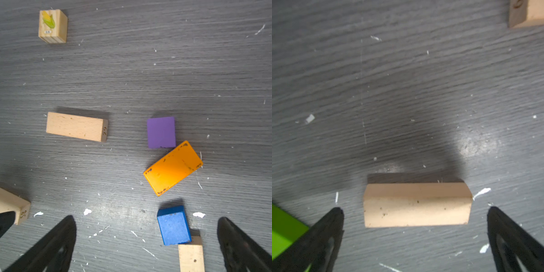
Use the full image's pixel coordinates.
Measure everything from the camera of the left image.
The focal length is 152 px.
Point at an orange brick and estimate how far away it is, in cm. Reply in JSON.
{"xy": [172, 168], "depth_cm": 16.0}
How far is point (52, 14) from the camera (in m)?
0.185
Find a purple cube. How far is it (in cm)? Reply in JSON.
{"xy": [160, 132], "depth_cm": 16.1}
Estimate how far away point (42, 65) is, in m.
0.206
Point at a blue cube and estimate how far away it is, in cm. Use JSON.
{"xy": [173, 226], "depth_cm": 15.9}
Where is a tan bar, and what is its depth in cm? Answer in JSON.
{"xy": [191, 257], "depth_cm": 15.8}
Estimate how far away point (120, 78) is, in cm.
18.5
